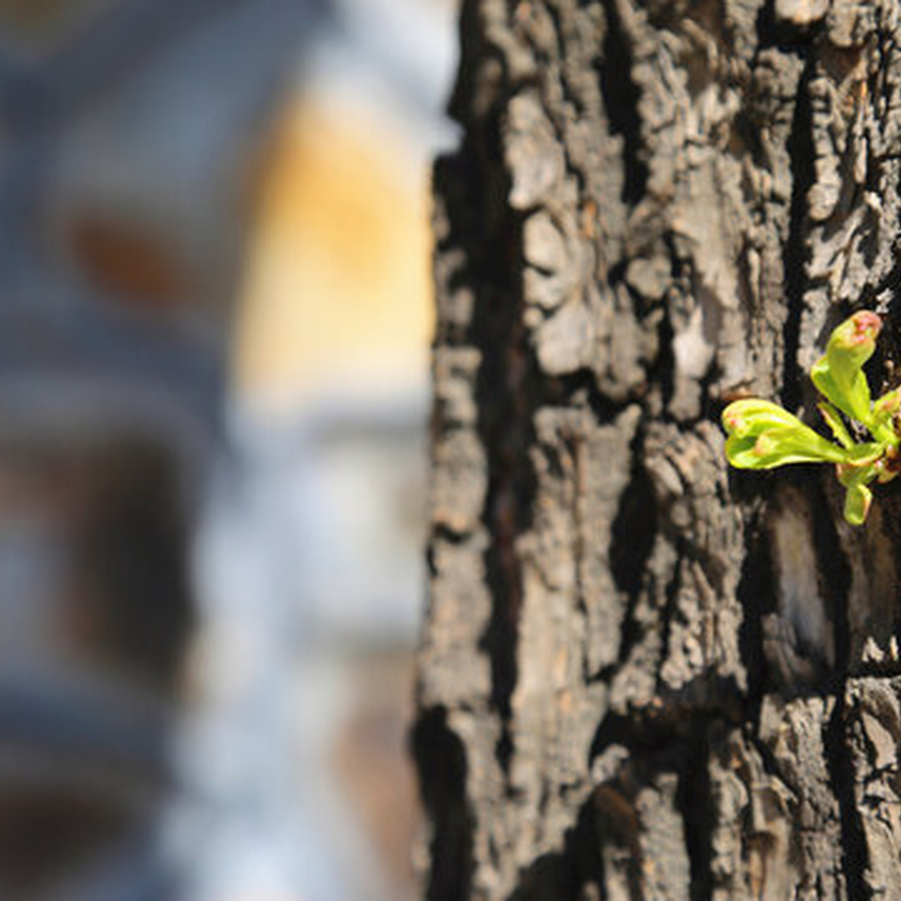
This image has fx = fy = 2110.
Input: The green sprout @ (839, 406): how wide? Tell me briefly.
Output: I'd put it at 1.2 inches.
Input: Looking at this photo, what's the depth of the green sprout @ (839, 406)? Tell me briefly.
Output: I'd estimate 14.2 inches.
